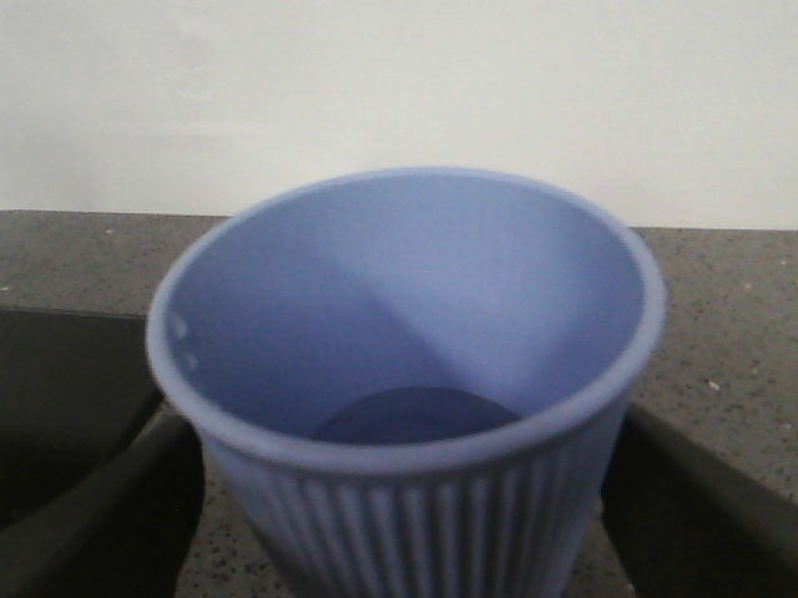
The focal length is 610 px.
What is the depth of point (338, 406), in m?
0.135
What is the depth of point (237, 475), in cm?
7.2
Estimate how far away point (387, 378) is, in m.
0.138
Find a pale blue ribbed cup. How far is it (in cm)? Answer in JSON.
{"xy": [489, 285], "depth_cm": 12.5}
